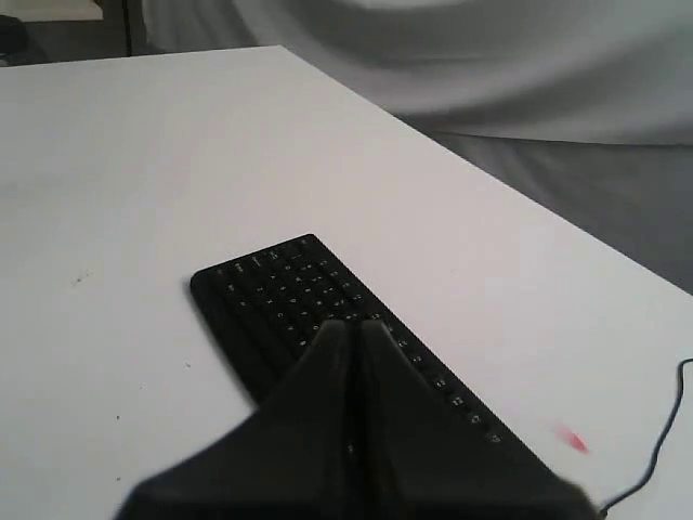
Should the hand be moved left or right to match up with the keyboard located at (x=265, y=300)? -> Left for the keyboard located at (x=265, y=300).
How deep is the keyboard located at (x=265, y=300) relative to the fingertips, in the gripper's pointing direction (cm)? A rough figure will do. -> 33 cm or so.
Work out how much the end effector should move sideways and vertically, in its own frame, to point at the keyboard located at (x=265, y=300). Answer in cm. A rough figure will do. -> Move 7 cm to the left and 15 cm down.
